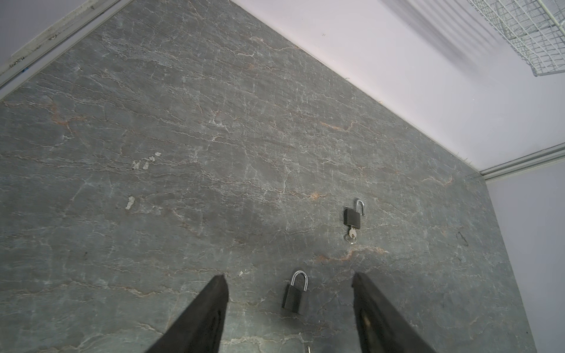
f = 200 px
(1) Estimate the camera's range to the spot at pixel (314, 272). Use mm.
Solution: 314 millimeters.
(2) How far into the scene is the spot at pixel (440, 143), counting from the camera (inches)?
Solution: The camera is 26.5 inches from the spot at pixel (440, 143).
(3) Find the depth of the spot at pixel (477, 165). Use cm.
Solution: 74.5 centimeters.
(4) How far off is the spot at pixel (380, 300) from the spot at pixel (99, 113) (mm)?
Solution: I get 362 millimeters.
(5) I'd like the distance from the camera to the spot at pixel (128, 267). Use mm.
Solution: Its depth is about 221 millimeters.
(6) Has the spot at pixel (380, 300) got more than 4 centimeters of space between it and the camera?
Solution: Yes.
